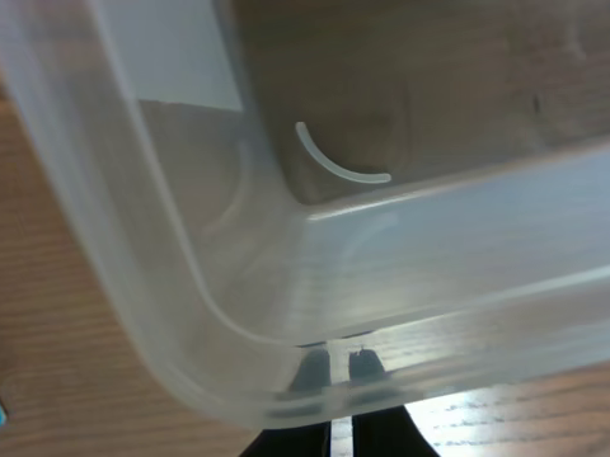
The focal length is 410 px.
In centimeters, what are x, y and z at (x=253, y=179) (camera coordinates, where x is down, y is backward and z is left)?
(-1.8, -15.3, 1.8)

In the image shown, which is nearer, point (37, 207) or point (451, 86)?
point (451, 86)

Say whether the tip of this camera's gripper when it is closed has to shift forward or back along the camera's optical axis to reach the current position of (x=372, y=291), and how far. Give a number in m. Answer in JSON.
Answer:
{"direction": "forward", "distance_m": 0.062}

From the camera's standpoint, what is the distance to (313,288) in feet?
0.521

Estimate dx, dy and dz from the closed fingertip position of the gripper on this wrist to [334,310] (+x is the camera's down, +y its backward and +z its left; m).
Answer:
(-0.002, -0.065, -0.003)

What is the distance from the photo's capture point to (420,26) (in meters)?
0.139

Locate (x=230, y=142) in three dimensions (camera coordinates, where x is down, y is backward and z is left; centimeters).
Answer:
(-3.1, -15.0, 2.6)

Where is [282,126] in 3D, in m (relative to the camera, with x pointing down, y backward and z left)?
(-0.037, -0.149, 0.008)

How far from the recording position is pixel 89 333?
175mm

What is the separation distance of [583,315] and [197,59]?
16.9cm

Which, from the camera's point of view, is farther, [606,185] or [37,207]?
[37,207]

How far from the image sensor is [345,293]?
0.519ft

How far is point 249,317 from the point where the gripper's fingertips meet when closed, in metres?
0.075

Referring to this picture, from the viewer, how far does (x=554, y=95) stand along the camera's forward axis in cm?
13.9

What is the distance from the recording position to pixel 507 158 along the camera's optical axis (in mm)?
145

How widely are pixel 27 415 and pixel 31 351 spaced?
31 mm

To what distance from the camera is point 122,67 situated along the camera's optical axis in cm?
14.6

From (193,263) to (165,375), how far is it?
0.168ft

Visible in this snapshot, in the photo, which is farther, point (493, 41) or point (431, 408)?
point (431, 408)

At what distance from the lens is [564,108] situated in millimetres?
140

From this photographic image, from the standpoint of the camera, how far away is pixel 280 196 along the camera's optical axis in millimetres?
154

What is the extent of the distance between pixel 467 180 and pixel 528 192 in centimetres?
2.3

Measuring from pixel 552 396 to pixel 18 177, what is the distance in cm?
22.9

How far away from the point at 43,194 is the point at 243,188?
0.249 ft

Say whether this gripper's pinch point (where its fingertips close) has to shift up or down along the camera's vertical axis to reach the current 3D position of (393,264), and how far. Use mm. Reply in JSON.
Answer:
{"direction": "up", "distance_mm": 20}
